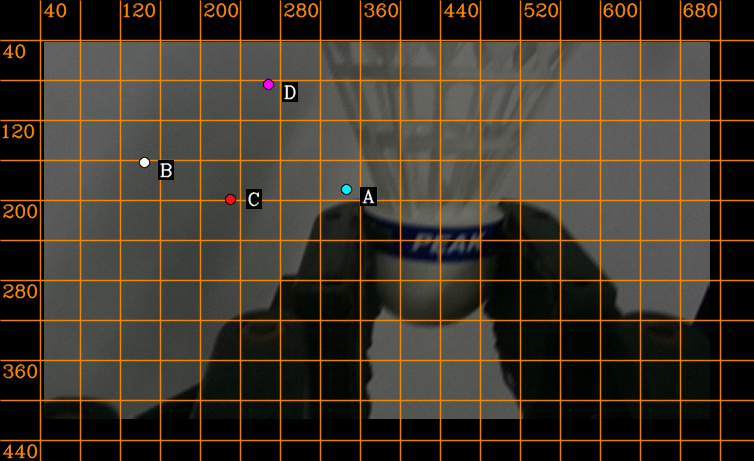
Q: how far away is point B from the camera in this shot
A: About 9.1 inches.
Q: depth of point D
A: About 9.4 inches.
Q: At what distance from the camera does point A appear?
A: About 9.5 inches.
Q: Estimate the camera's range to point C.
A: About 9.3 inches.
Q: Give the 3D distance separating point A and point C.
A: About 2.1 inches.
